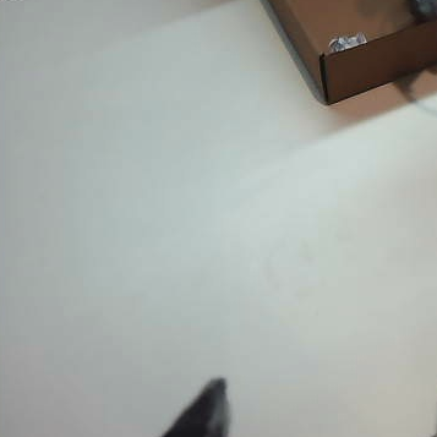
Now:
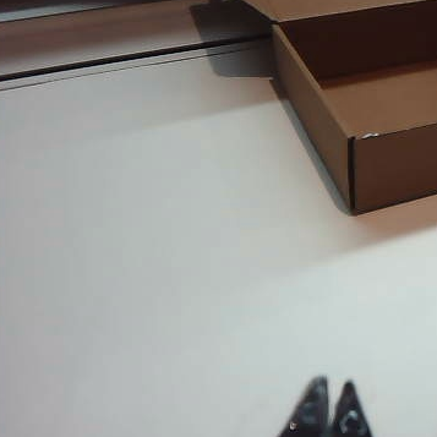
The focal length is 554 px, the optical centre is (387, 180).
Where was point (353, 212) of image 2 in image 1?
[327, 102]
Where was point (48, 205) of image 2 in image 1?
[93, 108]
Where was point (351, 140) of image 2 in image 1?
[322, 56]
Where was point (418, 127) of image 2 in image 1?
[373, 40]
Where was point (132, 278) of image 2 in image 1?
[175, 165]
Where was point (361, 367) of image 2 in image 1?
[342, 219]
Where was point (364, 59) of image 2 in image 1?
out of view
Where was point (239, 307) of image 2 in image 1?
[255, 183]
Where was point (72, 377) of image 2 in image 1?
[155, 237]
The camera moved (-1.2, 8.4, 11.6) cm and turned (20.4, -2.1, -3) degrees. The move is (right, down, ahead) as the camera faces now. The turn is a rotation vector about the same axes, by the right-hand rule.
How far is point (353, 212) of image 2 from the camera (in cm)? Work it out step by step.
In image 1: (327, 102)
Lens distortion: small
With the camera's turn undone = (327, 102) rotated by (-20.4, 2.1, 3) degrees = (346, 299)
Parallax in y = 299 − 212 = 87 px
Pixels from centre = 299 − 180 = 119 px
Depth = (focal length × move down − pixels from centre × move ahead) / parallax = (554 × 8.4 − 119 × 11.6) / 87 = (4653.6 − 1380.4) / 87 = 3273.2 / 87 = 37.6 cm
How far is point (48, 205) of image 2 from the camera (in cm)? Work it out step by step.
In image 1: (93, 108)
Lens distortion: small
With the camera's turn undone = (93, 108) rotated by (-20.4, 2.1, 3) degrees = (114, 292)
Parallax in y = 292 − 205 = 87 px
Pixels from centre = 292 − 180 = 112 px
Depth = (focal length × move down − pixels from centre × move ahead) / parallax = (554 × 8.4 − 112 × 11.6) / 87 = (4653.6 − 1299.2) / 87 = 3354.4 / 87 = 38.6 cm
